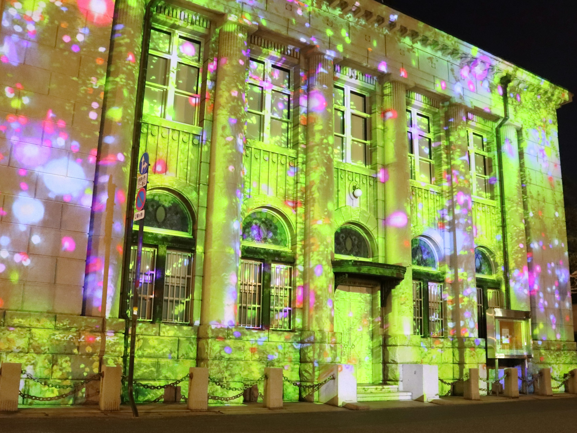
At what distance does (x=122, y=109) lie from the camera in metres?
14.9

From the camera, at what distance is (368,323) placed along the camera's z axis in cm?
1931

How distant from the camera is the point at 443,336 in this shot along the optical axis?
20731mm

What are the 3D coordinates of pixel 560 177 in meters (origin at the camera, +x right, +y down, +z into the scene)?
(11.78, -1.71, 25.60)

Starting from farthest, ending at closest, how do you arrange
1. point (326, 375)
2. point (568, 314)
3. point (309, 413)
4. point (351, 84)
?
point (568, 314)
point (351, 84)
point (326, 375)
point (309, 413)

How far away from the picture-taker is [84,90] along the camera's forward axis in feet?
46.5

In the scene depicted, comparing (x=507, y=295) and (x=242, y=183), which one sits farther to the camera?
(x=507, y=295)

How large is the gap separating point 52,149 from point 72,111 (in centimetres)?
107

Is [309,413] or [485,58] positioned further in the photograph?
[485,58]

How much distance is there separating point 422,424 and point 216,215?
7.68 meters

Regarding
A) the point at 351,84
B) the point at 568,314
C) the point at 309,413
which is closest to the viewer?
the point at 309,413

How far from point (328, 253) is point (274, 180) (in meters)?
2.76

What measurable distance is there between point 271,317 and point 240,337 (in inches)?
69.0

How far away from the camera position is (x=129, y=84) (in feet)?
49.8

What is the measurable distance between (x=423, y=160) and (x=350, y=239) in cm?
484

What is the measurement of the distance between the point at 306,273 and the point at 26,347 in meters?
8.06

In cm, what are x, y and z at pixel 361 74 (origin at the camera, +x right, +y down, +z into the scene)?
(256, -496, 2062)

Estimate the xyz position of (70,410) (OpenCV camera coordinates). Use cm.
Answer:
(-442, 392, 1181)

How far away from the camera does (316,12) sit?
19236 mm

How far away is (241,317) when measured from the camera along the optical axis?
16871 millimetres

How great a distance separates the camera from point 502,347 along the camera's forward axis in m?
21.0

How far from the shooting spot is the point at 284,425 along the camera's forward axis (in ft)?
35.1
